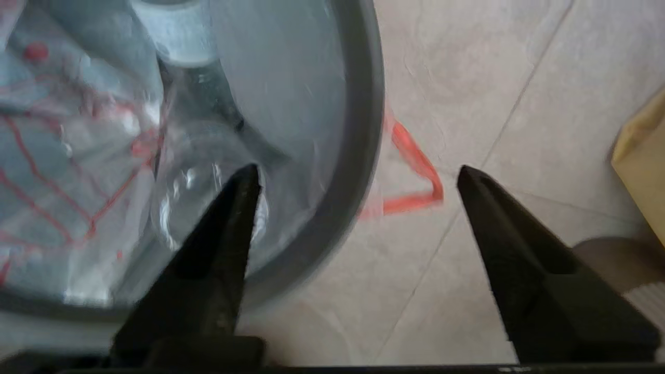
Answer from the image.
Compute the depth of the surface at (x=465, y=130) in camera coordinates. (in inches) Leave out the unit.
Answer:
16.9
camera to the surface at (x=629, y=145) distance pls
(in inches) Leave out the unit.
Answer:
16.9
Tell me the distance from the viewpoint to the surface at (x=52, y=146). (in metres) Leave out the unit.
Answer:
0.219
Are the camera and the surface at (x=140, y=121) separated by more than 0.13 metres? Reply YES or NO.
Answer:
YES
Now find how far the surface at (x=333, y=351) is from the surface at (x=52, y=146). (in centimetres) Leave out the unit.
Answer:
55.6
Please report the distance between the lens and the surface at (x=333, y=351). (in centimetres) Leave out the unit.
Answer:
62.4
